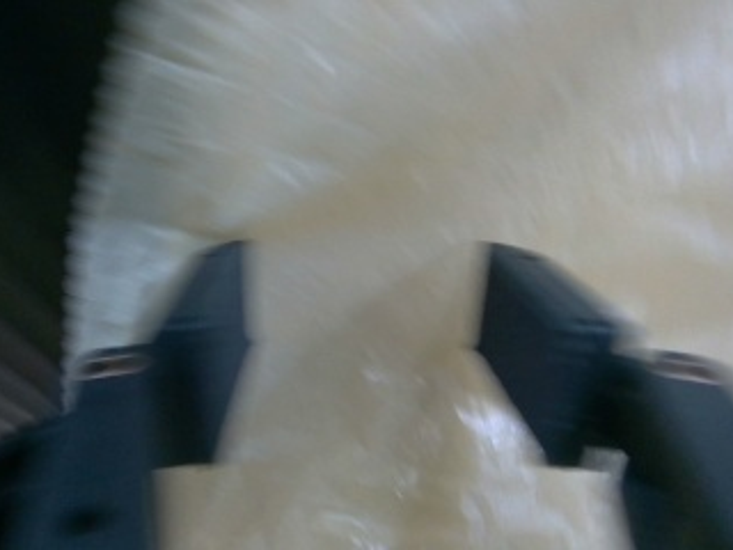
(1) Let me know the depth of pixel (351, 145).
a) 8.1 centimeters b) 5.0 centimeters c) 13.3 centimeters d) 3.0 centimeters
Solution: c
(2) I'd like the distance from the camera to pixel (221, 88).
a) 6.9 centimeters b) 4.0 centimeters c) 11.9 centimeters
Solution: c
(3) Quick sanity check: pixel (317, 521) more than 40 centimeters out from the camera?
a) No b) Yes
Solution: a
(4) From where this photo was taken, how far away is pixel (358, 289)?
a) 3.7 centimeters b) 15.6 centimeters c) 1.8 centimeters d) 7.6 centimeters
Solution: b
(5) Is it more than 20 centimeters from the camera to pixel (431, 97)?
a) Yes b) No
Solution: b
